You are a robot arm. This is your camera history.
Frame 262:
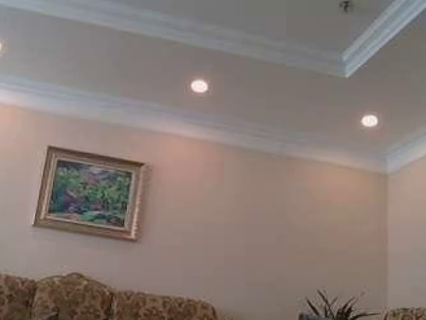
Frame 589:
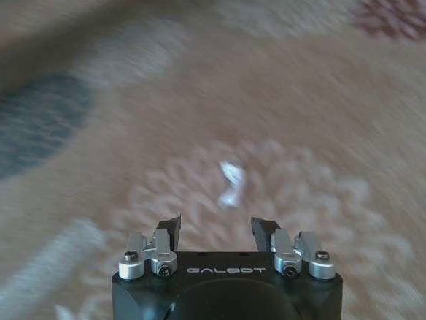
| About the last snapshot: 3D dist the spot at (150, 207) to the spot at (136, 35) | 2 feet. |
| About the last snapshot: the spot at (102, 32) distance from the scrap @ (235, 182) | 2 feet. |
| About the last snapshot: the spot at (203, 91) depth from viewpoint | 2 feet. |
